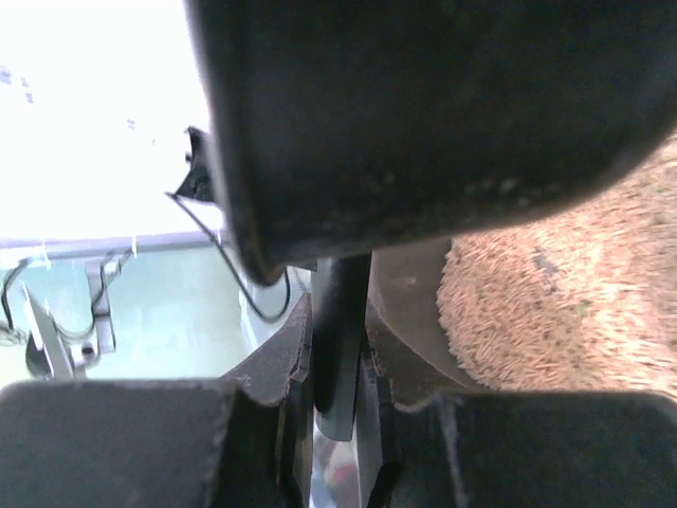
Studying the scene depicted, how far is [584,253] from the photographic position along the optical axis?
179 mm

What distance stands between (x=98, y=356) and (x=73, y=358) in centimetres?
5.1

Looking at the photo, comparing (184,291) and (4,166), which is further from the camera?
(184,291)

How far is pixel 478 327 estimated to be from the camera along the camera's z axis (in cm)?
22.9

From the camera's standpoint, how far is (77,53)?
2.134ft

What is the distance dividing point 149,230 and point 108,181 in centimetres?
12.2

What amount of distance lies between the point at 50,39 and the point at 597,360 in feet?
2.662

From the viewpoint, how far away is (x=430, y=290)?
0.249 meters

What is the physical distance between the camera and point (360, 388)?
0.108 m

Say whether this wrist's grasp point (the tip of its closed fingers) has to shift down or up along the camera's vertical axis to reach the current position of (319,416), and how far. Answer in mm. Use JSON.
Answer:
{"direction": "down", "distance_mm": 30}

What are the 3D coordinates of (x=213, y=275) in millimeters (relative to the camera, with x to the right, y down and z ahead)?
(-295, 50, 945)

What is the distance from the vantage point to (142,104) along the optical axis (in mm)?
719

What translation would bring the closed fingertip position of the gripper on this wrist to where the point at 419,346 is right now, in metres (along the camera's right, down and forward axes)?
(0.047, 0.037, 0.090)

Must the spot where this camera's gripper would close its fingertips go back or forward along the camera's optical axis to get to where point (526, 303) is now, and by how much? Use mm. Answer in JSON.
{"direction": "forward", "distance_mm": 61}

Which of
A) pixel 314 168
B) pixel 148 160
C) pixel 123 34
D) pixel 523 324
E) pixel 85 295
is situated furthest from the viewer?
pixel 85 295

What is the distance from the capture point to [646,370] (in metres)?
0.145

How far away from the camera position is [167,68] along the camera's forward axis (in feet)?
2.333

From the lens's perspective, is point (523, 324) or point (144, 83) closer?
point (523, 324)

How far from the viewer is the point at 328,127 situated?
5.1cm

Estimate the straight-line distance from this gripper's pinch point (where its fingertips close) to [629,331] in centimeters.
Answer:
10.9

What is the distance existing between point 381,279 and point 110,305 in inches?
31.69

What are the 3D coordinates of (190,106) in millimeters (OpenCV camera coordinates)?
(-277, -270, 753)

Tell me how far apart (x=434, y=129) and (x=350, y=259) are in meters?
0.044

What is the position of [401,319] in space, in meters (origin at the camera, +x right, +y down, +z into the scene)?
(0.035, 0.038, 0.242)

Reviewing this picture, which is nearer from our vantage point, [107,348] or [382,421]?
[382,421]

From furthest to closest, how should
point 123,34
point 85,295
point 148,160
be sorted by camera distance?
point 85,295, point 123,34, point 148,160

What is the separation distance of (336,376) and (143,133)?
0.423 m
